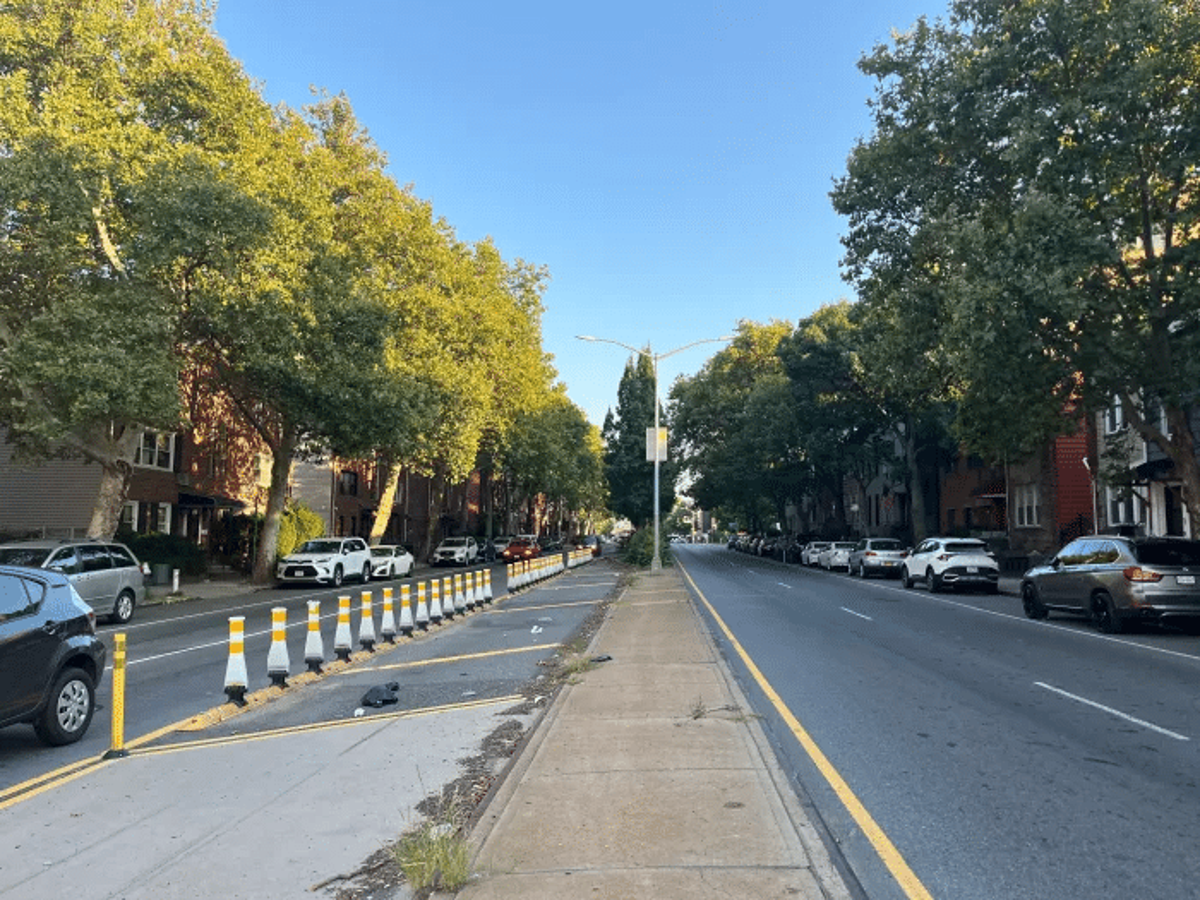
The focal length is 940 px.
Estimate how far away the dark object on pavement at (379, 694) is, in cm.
943.8
